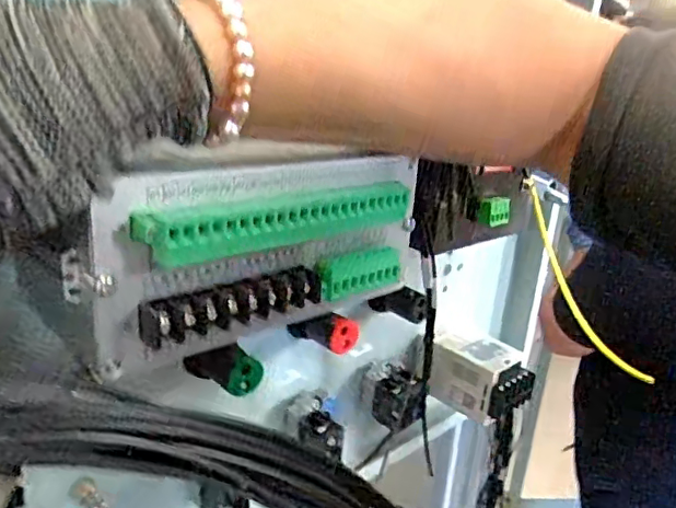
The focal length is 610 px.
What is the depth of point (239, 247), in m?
0.224
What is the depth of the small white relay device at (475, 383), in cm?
46.3
